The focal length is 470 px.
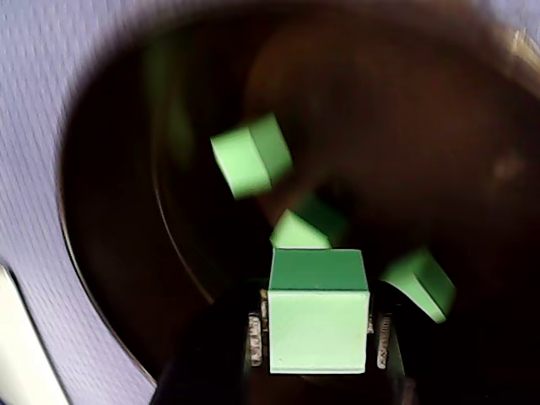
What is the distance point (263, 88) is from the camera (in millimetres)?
172

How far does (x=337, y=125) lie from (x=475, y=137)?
5.4 cm

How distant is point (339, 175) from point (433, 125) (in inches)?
1.73

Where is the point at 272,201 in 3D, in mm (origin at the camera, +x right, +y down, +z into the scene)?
(-13, 1, 196)

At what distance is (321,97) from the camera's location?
6.83 inches

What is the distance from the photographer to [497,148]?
15.7 centimetres

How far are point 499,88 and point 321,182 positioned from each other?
0.271 ft

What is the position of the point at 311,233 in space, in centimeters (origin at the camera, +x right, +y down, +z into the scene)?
(0.3, 1.2, 17.1)

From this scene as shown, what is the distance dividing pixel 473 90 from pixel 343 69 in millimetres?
49

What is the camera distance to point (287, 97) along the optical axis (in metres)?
0.174

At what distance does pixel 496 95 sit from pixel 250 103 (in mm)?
93

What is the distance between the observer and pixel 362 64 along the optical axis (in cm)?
16.3

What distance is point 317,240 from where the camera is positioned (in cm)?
16.9

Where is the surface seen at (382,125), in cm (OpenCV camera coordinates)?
(3.0, -2.8, 17.1)

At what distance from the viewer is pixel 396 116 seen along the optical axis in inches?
6.58

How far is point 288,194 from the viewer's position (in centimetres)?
19.5

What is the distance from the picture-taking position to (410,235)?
0.185 m
